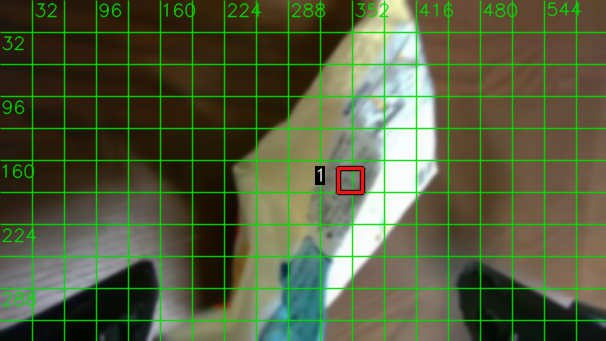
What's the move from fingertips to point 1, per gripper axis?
right: 0.018 metres, then up: 0.019 metres, then forward: 0.030 metres
